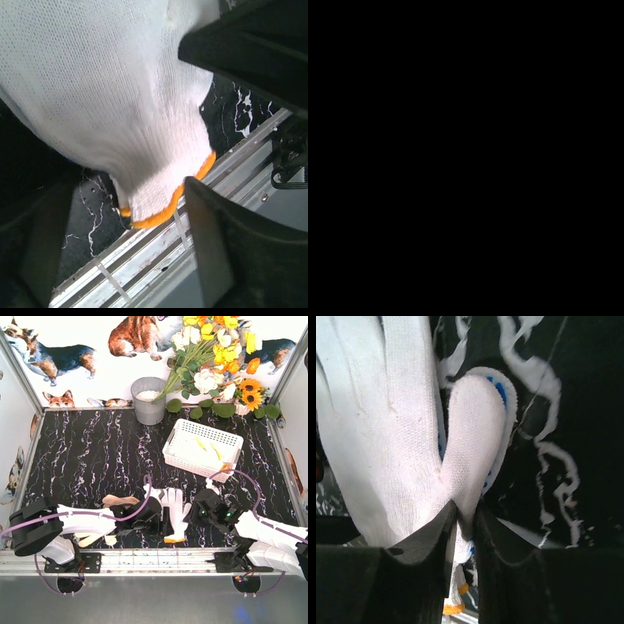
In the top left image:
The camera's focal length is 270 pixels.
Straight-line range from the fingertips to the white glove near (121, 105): 1.7 inches.
